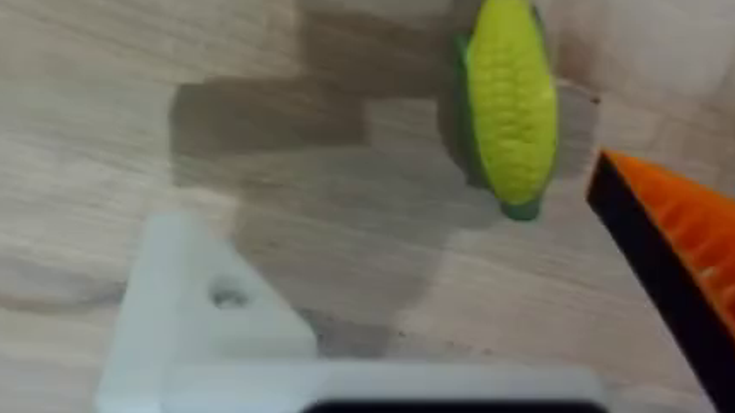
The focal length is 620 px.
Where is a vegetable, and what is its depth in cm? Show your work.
Pixel: (509, 101)
Opposite edges: (466, 109), (556, 102)
Size in pixels = sqrt((556 - 466)^2 + (109 - 102)^2) = 90 px
Actual size ≈ 3.4 cm
Depth = focal length * actual size / size in pixels = 620 * 3.4 / 90 = 23.4 cm
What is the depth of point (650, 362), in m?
0.327
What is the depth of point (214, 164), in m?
0.260
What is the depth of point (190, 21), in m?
0.240
